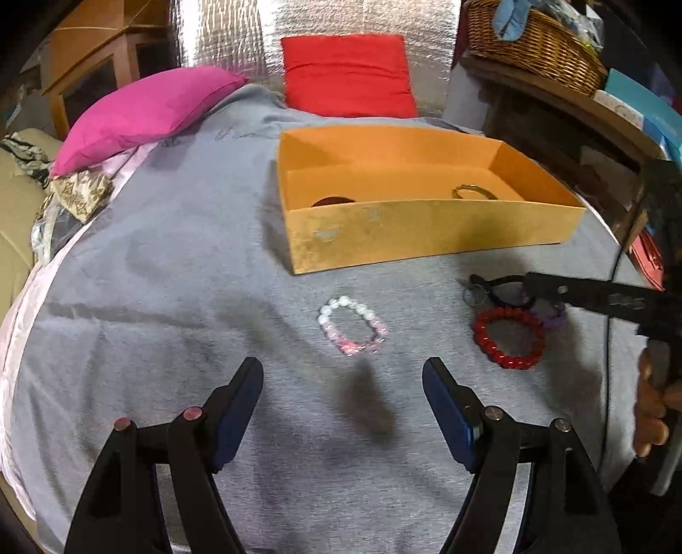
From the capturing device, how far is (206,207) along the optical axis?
27.8 centimetres

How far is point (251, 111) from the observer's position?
1.402 ft

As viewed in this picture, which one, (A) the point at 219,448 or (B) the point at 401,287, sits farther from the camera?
(B) the point at 401,287

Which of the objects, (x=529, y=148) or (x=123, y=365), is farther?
(x=529, y=148)

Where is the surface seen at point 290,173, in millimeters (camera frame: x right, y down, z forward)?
(-69, -161, 322)

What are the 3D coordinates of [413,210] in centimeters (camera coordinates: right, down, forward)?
(5.3, -6.1, 18.0)

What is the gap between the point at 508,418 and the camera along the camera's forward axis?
2.53 inches

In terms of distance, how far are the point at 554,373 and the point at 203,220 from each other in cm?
37.9

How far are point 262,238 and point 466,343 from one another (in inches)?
7.98

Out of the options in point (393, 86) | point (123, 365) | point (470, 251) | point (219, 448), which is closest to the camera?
point (219, 448)

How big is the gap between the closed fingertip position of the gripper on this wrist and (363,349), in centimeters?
4.4

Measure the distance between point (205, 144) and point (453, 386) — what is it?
525 millimetres

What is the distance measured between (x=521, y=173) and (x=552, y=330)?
27.7 cm

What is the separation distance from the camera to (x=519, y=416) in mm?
135

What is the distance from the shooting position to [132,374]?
5.82 inches

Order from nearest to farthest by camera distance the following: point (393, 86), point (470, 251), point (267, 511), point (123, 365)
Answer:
1. point (267, 511)
2. point (123, 365)
3. point (470, 251)
4. point (393, 86)

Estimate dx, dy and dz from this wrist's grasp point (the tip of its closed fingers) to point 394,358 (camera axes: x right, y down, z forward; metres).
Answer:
(0.036, 0.009, 0.038)

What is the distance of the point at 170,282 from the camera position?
206 millimetres

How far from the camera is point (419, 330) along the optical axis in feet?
0.597

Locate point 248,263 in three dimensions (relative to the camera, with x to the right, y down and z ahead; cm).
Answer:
(-8.2, -2.7, 22.2)

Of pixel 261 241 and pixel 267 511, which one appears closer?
pixel 267 511

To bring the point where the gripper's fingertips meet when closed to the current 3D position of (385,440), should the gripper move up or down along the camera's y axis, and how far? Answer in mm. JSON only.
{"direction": "down", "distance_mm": 52}

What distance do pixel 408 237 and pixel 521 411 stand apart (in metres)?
0.160

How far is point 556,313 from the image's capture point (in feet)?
0.614

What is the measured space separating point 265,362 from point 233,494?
92 millimetres

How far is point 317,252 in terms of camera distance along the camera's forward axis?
7.72 inches

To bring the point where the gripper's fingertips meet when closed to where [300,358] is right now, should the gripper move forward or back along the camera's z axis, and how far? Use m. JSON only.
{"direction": "forward", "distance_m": 0.037}
